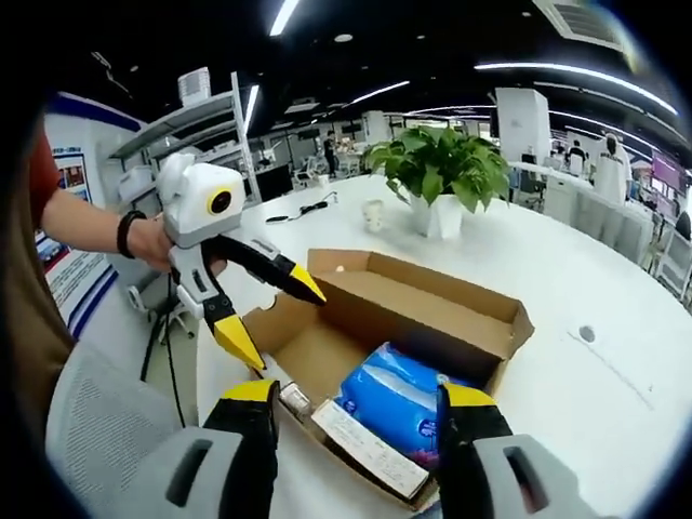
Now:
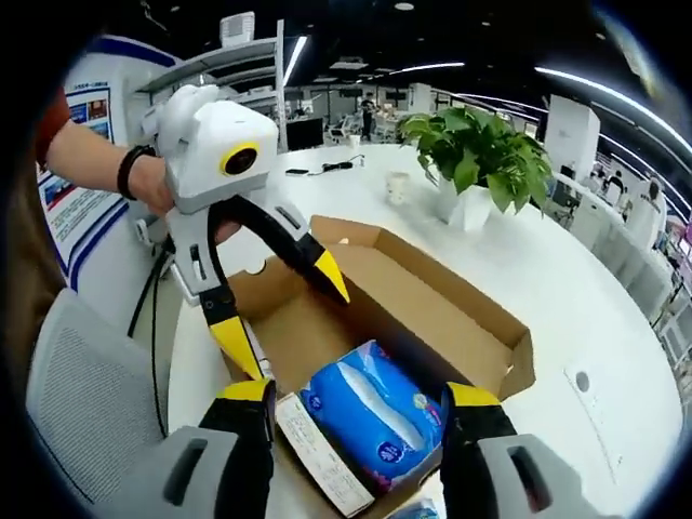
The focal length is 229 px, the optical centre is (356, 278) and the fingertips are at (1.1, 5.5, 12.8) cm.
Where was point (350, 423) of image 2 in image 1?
[387, 413]
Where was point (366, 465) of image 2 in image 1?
[411, 445]
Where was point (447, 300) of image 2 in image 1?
[444, 299]
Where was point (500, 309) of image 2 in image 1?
[491, 293]
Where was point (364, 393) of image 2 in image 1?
[392, 384]
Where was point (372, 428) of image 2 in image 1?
[408, 411]
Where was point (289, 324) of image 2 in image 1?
[307, 347]
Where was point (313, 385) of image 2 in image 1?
[344, 391]
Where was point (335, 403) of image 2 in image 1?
[369, 401]
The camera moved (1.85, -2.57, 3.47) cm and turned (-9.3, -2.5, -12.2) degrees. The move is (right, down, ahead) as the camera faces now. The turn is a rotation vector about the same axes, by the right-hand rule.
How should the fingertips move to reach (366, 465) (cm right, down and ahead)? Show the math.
In image 1: (411, 445)
Lens distortion: too large to triangulate
Estimated depth ≈ 14.4 cm
Right of the camera ≈ 0.8 cm
Down from the camera ≈ 15.7 cm
Offset = (right, down, depth) - fingertips = (0.8, 15.7, 14.4) - (1.1, 5.5, 12.8) = (-0.3, 10.2, 1.6) cm
Between the fingers? no
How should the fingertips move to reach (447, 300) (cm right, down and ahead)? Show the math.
In image 1: (444, 299)
Lens distortion: small
With the camera's turn undone = (444, 299) rotated by (9.3, 2.5, 12.2) degrees = (452, 281)
Parallax in y = 281 - 300 = -19 px
Pixels from centre = 281 - 278 = 3 px
Depth = (focal length * move down - pixels from centre * move ahead) / parallax = (229 * (-2.57) - 3 * 3.47) / (-19) = (-588.53 - 10.41) / (-19) = -598.94 / (-19) = 31.5 cm
Right of the camera ≈ 13.2 cm
Down from the camera ≈ 3.1 cm
Offset = (right, down, depth) - fingertips = (13.2, 3.1, 31.5) - (1.1, 5.5, 12.8) = (12.1, -2.4, 18.7) cm
Between the fingers? no
